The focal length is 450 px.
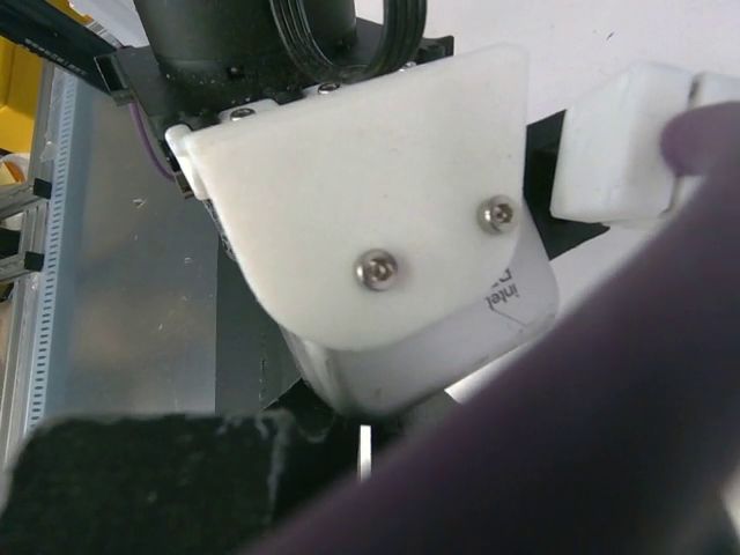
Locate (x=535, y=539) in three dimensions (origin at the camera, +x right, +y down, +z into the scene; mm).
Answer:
(11, 17, 30)

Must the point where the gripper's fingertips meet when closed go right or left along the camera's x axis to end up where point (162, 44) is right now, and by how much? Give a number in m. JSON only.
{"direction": "left", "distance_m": 0.050}

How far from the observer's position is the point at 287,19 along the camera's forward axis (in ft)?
0.34

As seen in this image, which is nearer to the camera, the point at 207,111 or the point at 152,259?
the point at 207,111

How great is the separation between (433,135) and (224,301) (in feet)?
1.59

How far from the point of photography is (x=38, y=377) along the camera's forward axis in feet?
2.15

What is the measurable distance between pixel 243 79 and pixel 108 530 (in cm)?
10.3

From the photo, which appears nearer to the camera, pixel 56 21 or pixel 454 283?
pixel 454 283

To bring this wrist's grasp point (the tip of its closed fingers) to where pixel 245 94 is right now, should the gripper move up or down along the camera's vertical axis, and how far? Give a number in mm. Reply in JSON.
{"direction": "up", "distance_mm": 62}

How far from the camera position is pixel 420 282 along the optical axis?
6.0cm

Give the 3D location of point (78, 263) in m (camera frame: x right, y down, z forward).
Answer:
(-0.436, -0.027, 0.662)

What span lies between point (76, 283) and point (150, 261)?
0.16 metres

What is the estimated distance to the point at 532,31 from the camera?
1.312ft

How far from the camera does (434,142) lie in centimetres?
6.1

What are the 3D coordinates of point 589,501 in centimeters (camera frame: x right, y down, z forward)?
(1.5, 1.6, 3.2)

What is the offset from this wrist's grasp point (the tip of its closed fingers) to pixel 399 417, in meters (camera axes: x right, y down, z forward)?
(0.006, 0.004, -0.077)

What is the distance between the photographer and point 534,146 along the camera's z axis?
0.247 feet

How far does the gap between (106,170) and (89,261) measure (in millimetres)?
140

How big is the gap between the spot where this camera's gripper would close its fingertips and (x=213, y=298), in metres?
0.41

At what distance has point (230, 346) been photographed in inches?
19.47

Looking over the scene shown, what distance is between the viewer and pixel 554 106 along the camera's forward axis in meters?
0.38

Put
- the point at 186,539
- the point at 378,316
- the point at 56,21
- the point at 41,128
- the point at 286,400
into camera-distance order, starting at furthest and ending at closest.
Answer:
the point at 41,128, the point at 56,21, the point at 286,400, the point at 378,316, the point at 186,539

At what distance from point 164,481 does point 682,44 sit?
44.8 cm

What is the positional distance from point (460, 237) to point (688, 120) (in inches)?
1.23

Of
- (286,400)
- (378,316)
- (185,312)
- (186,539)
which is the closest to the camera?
(186,539)

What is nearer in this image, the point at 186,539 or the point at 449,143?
the point at 186,539

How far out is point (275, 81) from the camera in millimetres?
109
